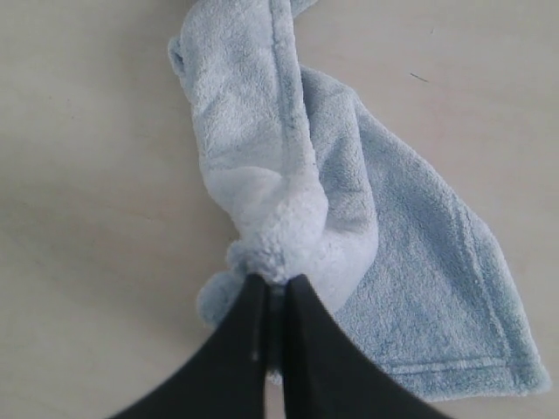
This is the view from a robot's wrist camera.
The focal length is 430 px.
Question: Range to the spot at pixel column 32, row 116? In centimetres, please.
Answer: 47.3 centimetres.

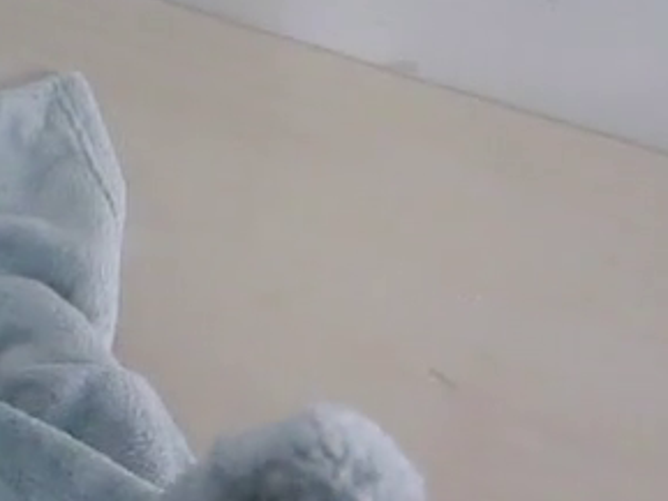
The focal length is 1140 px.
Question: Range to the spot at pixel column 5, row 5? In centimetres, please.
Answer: 79.6 centimetres.

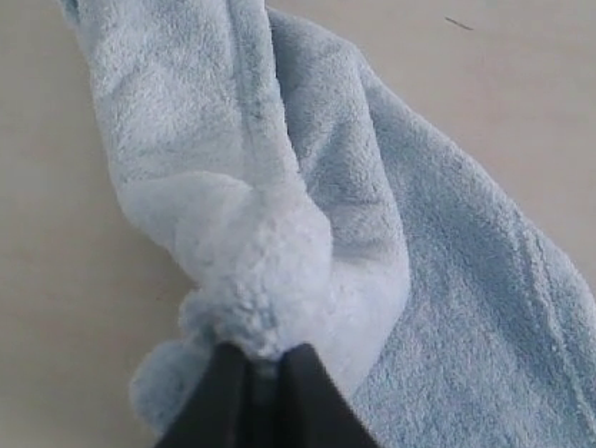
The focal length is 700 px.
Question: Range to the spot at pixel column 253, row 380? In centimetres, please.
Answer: 10.5 centimetres.

